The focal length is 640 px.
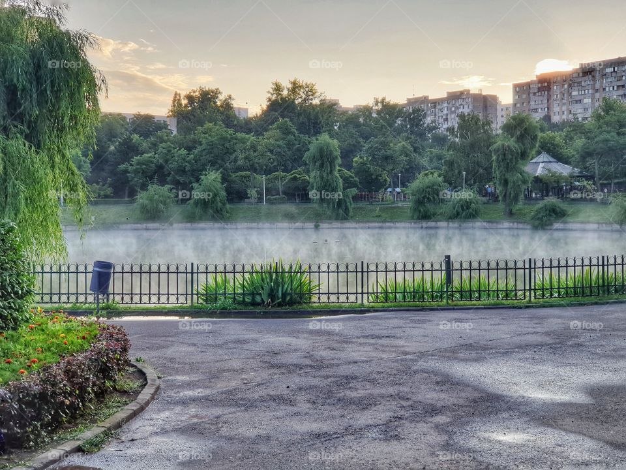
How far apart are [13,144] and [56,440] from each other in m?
9.47

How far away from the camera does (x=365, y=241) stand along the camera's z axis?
5425cm

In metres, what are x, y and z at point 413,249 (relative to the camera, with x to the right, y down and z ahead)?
(7.44, 1.03, 47.12)

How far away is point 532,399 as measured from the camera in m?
8.12

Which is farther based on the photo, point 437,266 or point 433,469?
point 437,266

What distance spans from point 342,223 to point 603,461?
6711cm

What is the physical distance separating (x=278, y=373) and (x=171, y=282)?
77.6ft

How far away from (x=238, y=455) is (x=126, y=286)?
23883 mm

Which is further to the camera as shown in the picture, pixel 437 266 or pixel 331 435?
pixel 437 266

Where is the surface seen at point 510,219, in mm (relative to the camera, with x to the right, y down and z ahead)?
(20830, -1613, 67188)

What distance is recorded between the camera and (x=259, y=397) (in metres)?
8.38

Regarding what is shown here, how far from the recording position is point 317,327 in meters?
14.0

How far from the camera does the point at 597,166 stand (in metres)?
75.3

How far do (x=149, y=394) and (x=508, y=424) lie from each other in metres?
4.47

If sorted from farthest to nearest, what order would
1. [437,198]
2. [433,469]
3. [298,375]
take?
[437,198], [298,375], [433,469]

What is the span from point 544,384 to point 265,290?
9120 mm

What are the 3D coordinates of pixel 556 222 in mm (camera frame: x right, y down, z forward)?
(23857, -1182, 62531)

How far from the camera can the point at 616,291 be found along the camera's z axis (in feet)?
61.5

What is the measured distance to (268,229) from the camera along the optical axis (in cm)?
7062

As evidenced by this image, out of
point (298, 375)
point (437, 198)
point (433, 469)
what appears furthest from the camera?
point (437, 198)

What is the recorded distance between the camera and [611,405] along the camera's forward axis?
7.85m

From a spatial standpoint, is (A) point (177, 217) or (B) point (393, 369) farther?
(A) point (177, 217)

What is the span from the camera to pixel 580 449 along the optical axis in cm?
642
